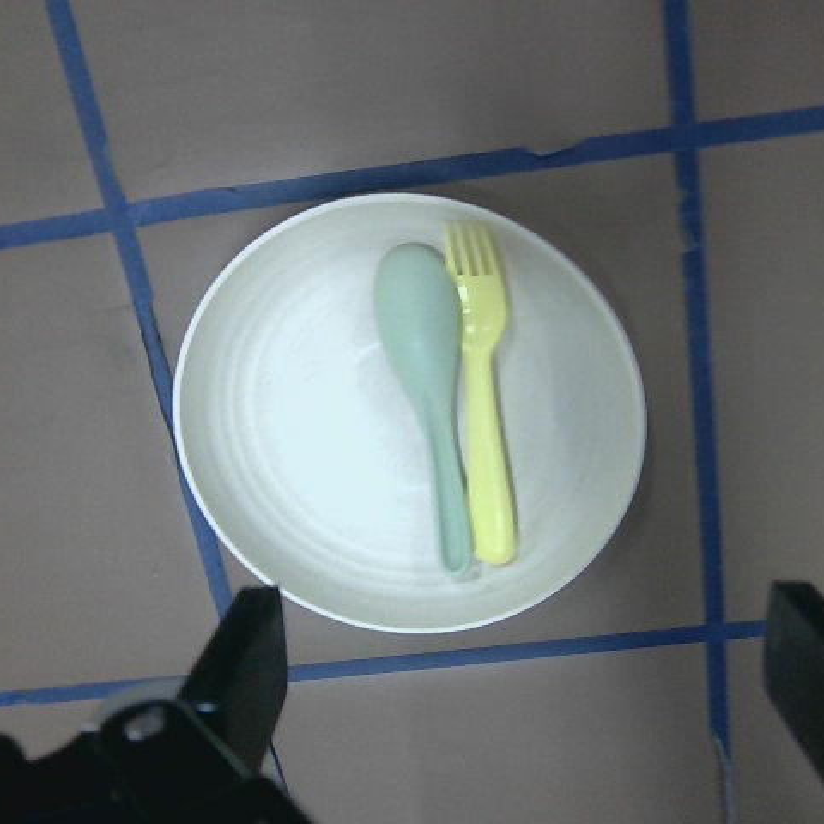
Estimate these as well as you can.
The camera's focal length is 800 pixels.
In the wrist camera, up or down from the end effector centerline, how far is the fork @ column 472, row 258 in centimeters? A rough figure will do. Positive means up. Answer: +6
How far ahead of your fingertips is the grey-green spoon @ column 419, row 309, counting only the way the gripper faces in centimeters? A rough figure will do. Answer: 18
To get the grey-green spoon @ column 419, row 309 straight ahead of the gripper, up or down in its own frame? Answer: up
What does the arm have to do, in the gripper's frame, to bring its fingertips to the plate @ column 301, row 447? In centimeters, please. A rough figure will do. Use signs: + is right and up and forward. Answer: -9, -2, +21
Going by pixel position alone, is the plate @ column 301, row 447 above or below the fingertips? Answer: above
